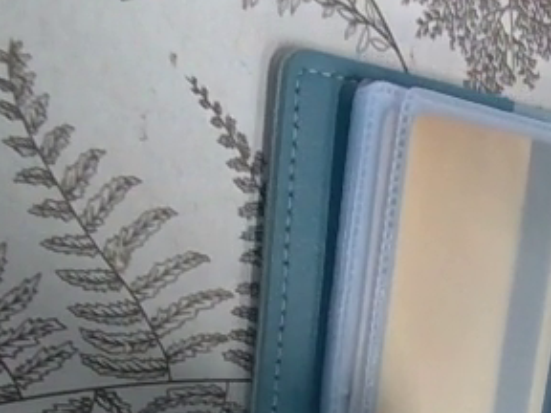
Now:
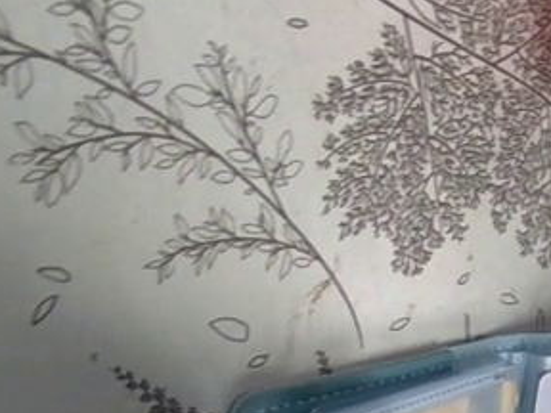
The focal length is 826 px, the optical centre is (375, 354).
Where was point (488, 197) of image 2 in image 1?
out of view
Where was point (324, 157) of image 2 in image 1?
out of view
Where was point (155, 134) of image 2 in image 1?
out of view
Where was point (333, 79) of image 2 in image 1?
out of view
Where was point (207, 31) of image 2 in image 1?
out of view
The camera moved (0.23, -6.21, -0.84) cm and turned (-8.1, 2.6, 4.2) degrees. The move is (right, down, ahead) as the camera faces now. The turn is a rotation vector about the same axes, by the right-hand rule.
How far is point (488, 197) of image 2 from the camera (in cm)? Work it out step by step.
In image 1: out of view, so can't triangulate
Estimated depth ≈ 18.7 cm
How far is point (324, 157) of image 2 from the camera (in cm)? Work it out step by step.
In image 1: out of view, so can't triangulate
Estimated depth ≈ 15.1 cm
